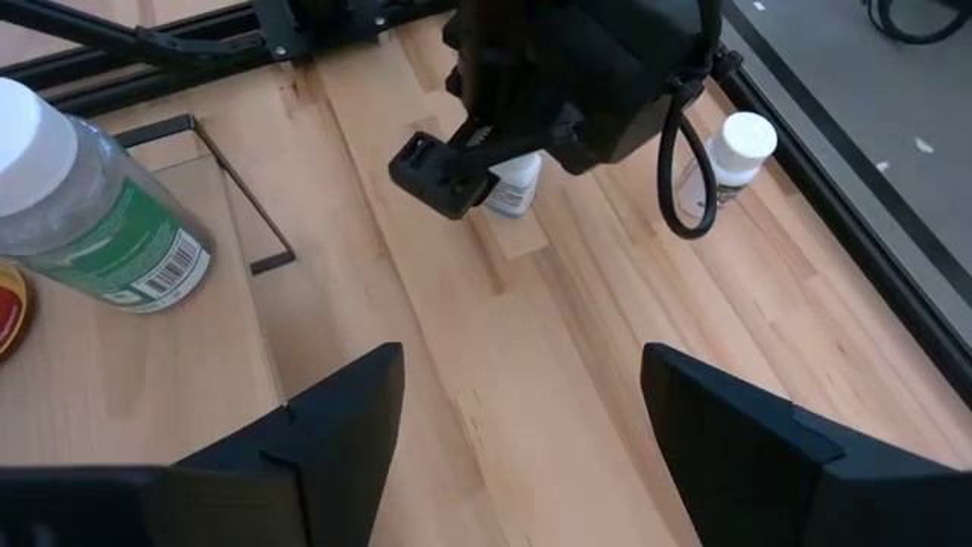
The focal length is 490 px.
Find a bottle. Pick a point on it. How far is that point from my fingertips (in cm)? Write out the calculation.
Where the fingertips would meet: pixel (531, 361), depth ≈ 10.9 cm
Bottle: pixel (99, 230), depth ≈ 19.6 cm
Forward = object depth - fingertip depth = 19.6 - 10.9 = 8.7 cm
Right of the fingertips ≈ -16.5 cm
Down from the fingertips ≈ -3.8 cm
Straight-line distance = √(forward² + right² + down²) = √(8.7² + (-16.5)² + (-3.8)²) = 19.0 cm
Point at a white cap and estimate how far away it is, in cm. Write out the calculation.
Position in the image: (744, 142)
Edge pixels: (722, 166), (765, 118)
Size in the image = √((765 - 722)² + (166 - 118)²) = 64 px
True size ≈ 4.9 cm
Distance = focal length · true size / size in the image = 490 · 4.9 / 64 = 37.5 cm
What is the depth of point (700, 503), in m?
0.084
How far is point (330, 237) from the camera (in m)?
0.445
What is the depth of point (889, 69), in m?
1.609
